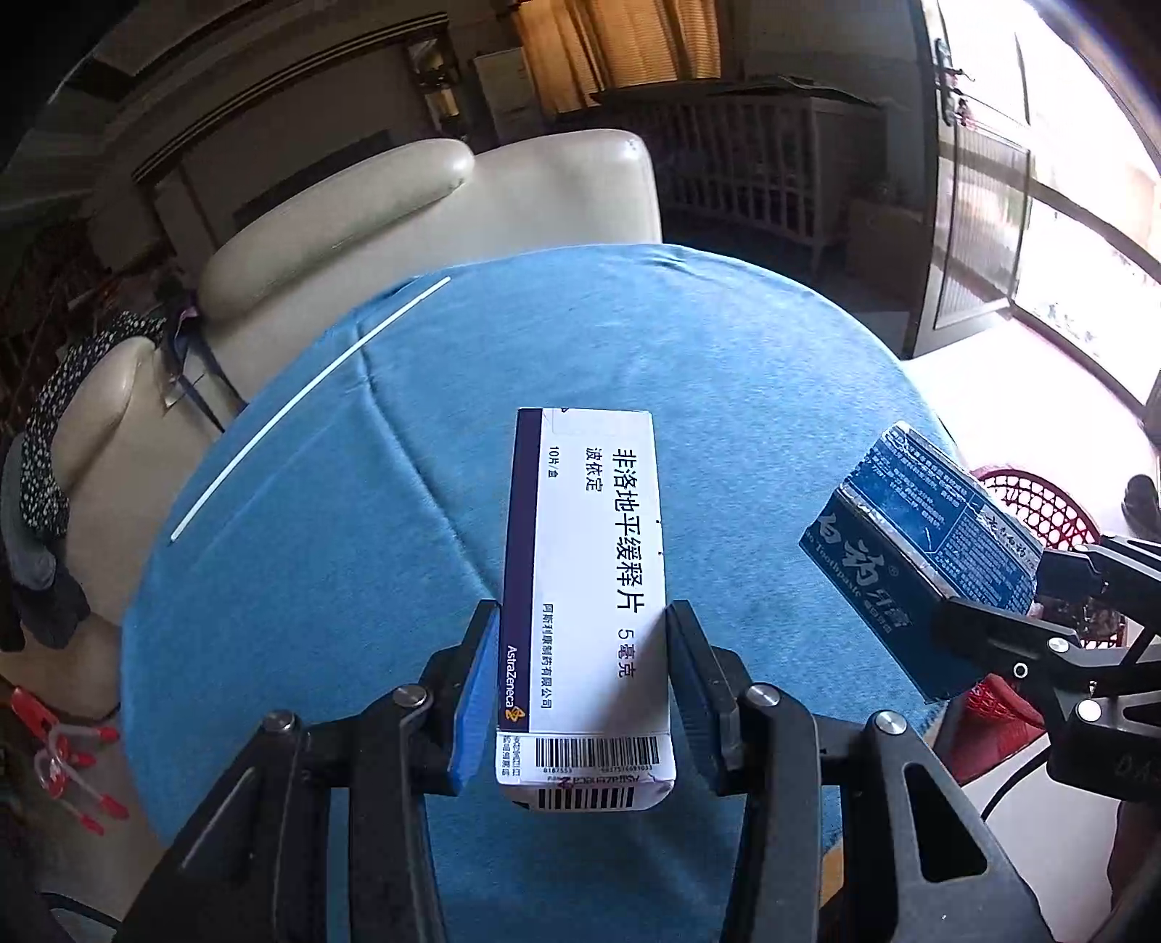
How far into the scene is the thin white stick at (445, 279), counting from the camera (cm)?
63.3 cm
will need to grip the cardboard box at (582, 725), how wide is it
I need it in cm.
4.3 cm
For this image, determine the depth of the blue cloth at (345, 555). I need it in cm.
29.5 cm
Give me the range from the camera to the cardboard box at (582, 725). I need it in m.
0.099 m
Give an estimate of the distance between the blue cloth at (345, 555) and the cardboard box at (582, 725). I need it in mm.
262 mm
